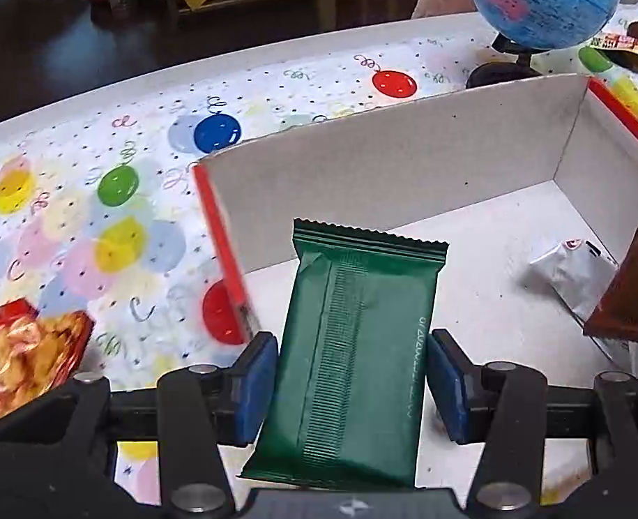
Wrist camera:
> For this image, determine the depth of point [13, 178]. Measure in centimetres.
41.8cm, roughly.
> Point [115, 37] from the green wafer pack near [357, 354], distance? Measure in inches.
Just about 86.9in.
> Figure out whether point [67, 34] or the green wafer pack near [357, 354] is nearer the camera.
The green wafer pack near [357, 354], I think.
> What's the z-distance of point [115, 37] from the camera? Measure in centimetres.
193.8cm from the camera.
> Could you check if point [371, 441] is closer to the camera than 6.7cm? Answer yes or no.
no
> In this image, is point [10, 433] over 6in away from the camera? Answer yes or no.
no
